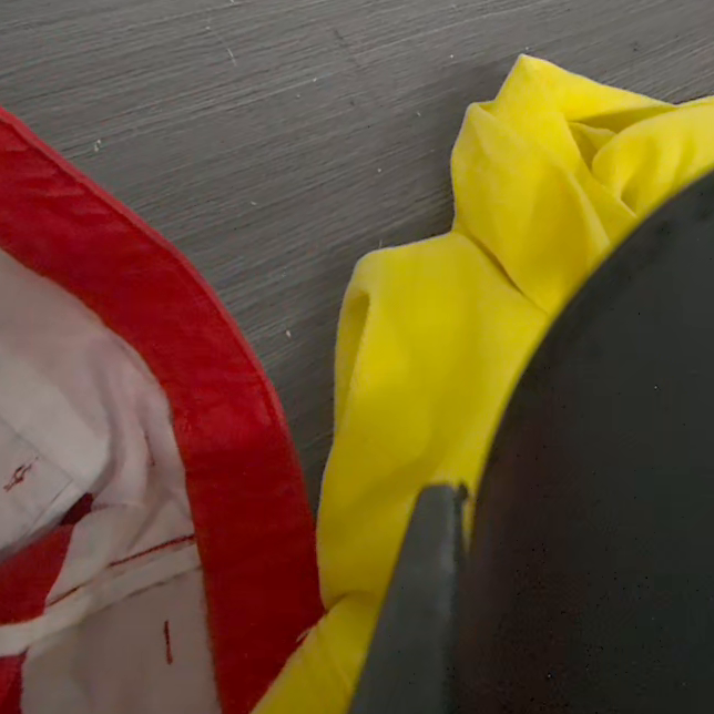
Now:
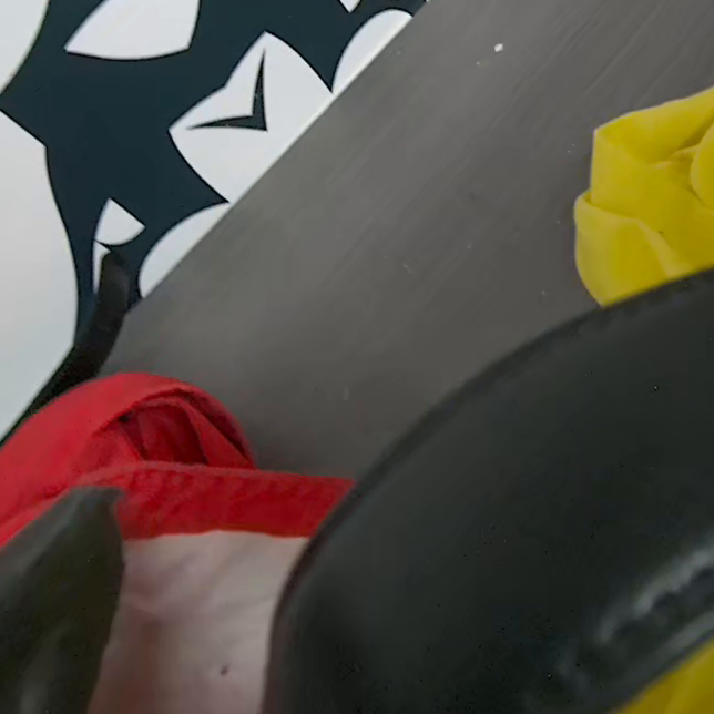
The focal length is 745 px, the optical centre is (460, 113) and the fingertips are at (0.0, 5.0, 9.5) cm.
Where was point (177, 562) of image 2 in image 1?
out of view
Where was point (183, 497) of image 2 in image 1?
out of view
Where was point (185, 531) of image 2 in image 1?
out of view
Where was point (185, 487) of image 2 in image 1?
out of view
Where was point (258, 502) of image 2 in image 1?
[54, 211]
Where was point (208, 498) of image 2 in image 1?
out of view
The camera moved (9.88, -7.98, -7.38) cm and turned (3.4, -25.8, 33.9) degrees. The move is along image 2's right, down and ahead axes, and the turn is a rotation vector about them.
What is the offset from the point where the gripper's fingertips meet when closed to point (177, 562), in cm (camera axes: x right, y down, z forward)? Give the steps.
Same point in image 1: out of view, so can't triangulate
Estimated depth ≈ 30.5 cm
Right of the camera ≈ -11.6 cm
Down from the camera ≈ 17.3 cm
From the fingertips = (right, down, depth) − fingertips = (-11.6, 17.3, 30.5) − (0.0, 5.0, 9.5) = (-11.6, 12.3, 21.0) cm
Between the fingers? no
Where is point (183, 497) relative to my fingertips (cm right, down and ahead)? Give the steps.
Same point in image 1: out of view, so can't triangulate
Estimated depth ≈ 29.5 cm
Right of the camera ≈ -11.0 cm
Down from the camera ≈ 14.3 cm
From the fingertips = (right, down, depth) − fingertips = (-11.0, 14.3, 29.5) − (0.0, 5.0, 9.5) = (-11.0, 9.3, 20.0) cm
Between the fingers? no
